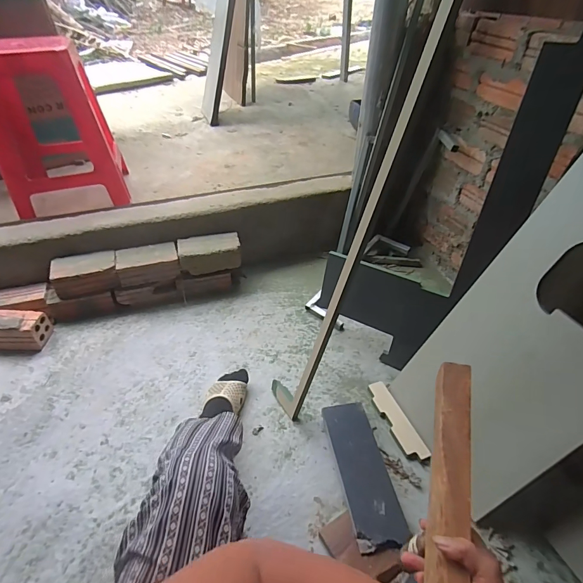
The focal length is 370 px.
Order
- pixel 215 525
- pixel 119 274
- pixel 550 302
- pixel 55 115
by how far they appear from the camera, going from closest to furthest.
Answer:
pixel 215 525 < pixel 550 302 < pixel 119 274 < pixel 55 115

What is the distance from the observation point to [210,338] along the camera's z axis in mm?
1058

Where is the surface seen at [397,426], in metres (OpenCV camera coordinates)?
(0.241, 0.307, 0.840)

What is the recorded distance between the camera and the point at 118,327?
1.078 m

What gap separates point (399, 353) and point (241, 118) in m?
1.644

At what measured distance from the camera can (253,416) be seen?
0.868 metres

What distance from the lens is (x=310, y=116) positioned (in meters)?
2.047

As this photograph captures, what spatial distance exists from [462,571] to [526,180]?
25.07 inches

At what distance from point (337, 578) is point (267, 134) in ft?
6.053

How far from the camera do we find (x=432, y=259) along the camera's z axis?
1.297 meters

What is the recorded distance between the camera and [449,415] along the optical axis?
19.79 inches

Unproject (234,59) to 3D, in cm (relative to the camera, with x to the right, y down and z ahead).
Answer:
(-32.0, -130.8, 209.1)

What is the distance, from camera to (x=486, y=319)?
0.741 meters

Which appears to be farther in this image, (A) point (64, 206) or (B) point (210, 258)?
(A) point (64, 206)

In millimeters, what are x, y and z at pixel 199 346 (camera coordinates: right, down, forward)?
(-257, 155, 1033)

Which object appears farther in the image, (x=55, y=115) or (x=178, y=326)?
(x=55, y=115)

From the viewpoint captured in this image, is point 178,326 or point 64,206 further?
point 64,206

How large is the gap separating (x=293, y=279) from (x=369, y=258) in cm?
28.4

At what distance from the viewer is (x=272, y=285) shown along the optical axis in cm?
123.7

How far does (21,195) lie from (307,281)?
3.029 ft

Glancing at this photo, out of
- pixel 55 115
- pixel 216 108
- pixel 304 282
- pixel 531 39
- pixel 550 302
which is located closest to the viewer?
pixel 550 302

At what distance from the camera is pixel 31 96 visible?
1.354 metres

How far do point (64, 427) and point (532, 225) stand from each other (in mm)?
1060
